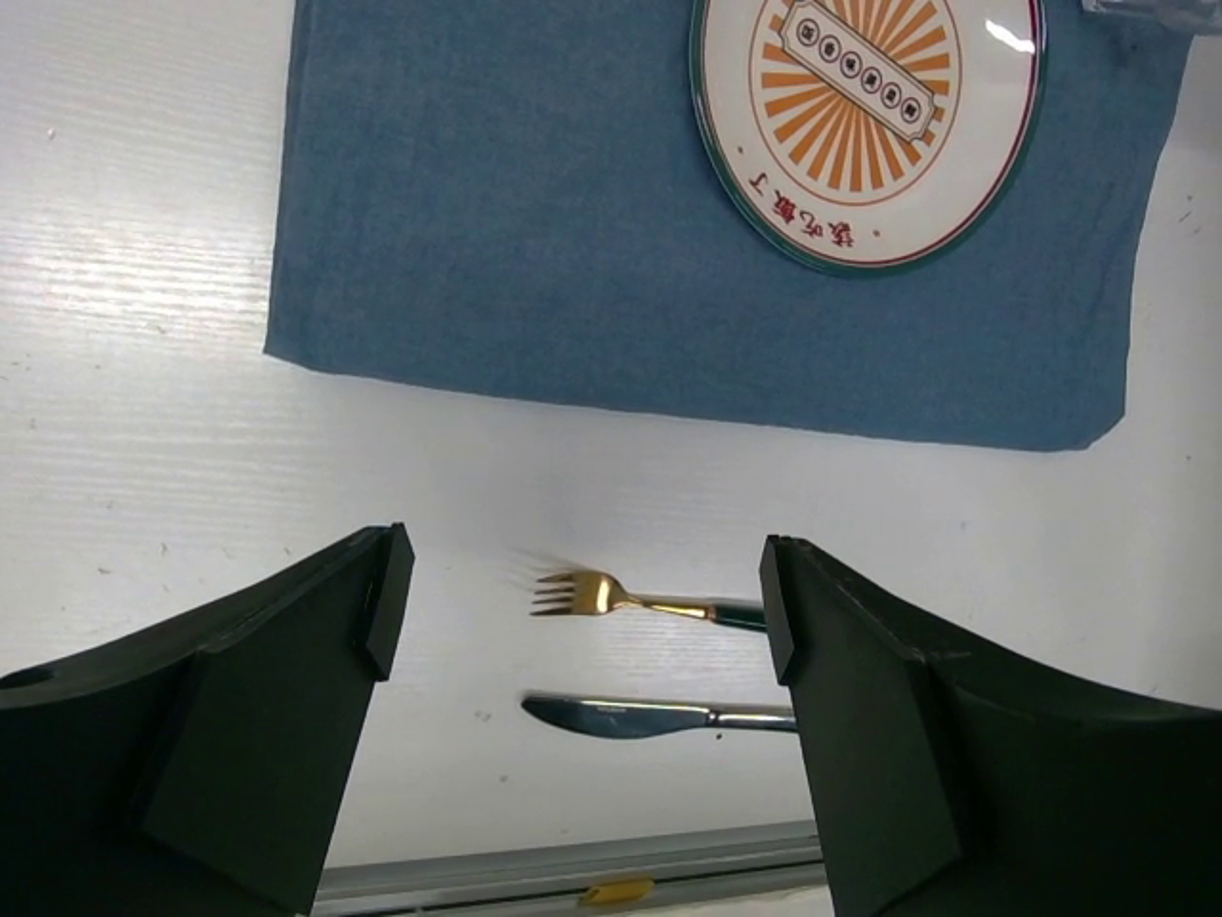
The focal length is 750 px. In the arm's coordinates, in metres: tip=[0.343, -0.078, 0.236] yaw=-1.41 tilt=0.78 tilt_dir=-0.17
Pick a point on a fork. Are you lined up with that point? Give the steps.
Fork: pixel (575, 591)
Where the gripper would land if lowered vertically: (460, 429)
Error right in the image ≈ 0.057 m
Error up in the image ≈ -0.087 m
Image right, in the arm's axes = (cos(yaw), sin(yaw)) = (cos(-1.41), sin(-1.41)) = (0.160, -0.987)
Image up, in the arm's axes = (-sin(yaw), cos(yaw)) = (0.987, 0.160)
Move = error right × image right + error up × image up = 0.057 × (0.160, -0.987) + (-0.087) × (0.987, 0.160) = (-0.077, -0.070) m
Target = tip + move = (0.343, -0.078) + (-0.077, -0.070) = (0.266, -0.148) m
Distance to move = √((-0.077)² + (-0.070)²) = 0.104 m
Lined up (within 0.02 m)? 0.104 ≥ 0.02, so no
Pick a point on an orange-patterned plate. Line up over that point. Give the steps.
Orange-patterned plate: pixel (867, 123)
Where the gripper would land if lowered vertically: (460, 429)
Error right in the image ≈ 0.209 m
Error up in the image ≈ 0.153 m
Image right, in the arm's axes = (cos(yaw), sin(yaw)) = (cos(-1.41), sin(-1.41)) = (0.160, -0.987)
Image up, in the arm's axes = (-sin(yaw), cos(yaw)) = (0.987, 0.160)
Move = error right × image right + error up × image up = 0.209 × (0.160, -0.987) + 0.153 × (0.987, 0.160) = (0.184, -0.182) m
Target = tip + move = (0.343, -0.078) + (0.184, -0.182) = (0.527, -0.260) m
Distance to move = √(0.184² + (-0.182)²) = 0.259 m
Lined up already (within 0.02 m)? 0.259 ≥ 0.02, so no
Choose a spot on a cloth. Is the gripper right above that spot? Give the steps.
Cloth: pixel (510, 224)
Where the gripper would land if lowered vertically: (460, 429)
Error right in the image ≈ 0.024 m
Error up in the image ≈ 0.094 m
Image right, in the arm's axes = (cos(yaw), sin(yaw)) = (cos(-1.41), sin(-1.41)) = (0.160, -0.987)
Image up, in the arm's axes = (-sin(yaw), cos(yaw)) = (0.987, 0.160)
Move = error right × image right + error up × image up = 0.024 × (0.160, -0.987) + 0.094 × (0.987, 0.160) = (0.097, -0.009) m
Target = tip + move = (0.343, -0.078) + (0.097, -0.009) = (0.440, -0.087) m
Distance to move = √(0.097² + (-0.009)²) = 0.097 m
Lined up (within 0.02 m)? 0.097 ≥ 0.02, so no
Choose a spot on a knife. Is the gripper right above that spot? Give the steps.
Knife: pixel (600, 717)
Where the gripper would land if lowered vertically: (460, 429)
Error right in the image ≈ 0.071 m
Error up in the image ≈ -0.161 m
Image right, in the arm's axes = (cos(yaw), sin(yaw)) = (cos(-1.41), sin(-1.41)) = (0.160, -0.987)
Image up, in the arm's axes = (-sin(yaw), cos(yaw)) = (0.987, 0.160)
Move = error right × image right + error up × image up = 0.071 × (0.160, -0.987) + (-0.161) × (0.987, 0.160) = (-0.148, -0.096) m
Target = tip + move = (0.343, -0.078) + (-0.148, -0.096) = (0.195, -0.174) m
Distance to move = √((-0.148)² + (-0.096)²) = 0.176 m
Lined up (within 0.02 m)? 0.176 ≥ 0.02, so no
